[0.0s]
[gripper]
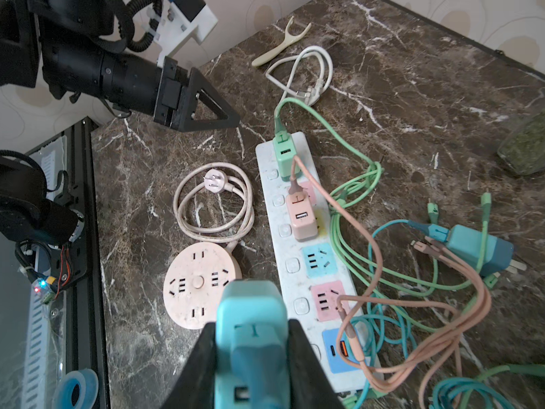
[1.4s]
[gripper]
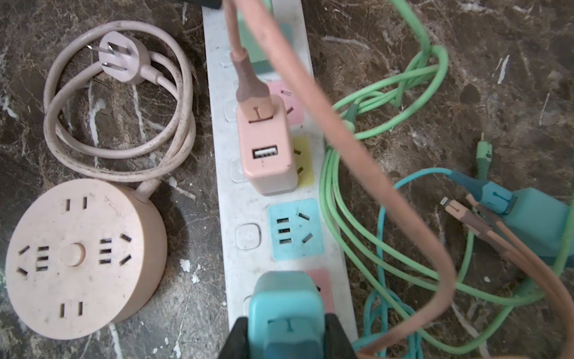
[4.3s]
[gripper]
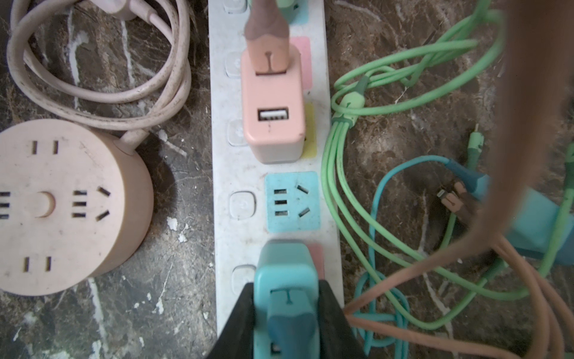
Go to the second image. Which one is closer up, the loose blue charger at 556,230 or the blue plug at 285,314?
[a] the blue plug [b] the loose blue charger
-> a
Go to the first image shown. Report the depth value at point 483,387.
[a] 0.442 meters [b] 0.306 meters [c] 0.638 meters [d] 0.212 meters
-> d
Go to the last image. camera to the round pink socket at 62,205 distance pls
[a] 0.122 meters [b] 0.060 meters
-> a
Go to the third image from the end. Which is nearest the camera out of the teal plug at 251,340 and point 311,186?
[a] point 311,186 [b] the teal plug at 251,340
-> b
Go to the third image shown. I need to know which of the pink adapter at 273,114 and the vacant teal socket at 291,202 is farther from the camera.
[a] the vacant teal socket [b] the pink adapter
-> a
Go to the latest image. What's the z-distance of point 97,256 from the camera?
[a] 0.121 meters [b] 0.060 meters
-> a
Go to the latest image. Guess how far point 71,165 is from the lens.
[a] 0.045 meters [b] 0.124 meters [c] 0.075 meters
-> b
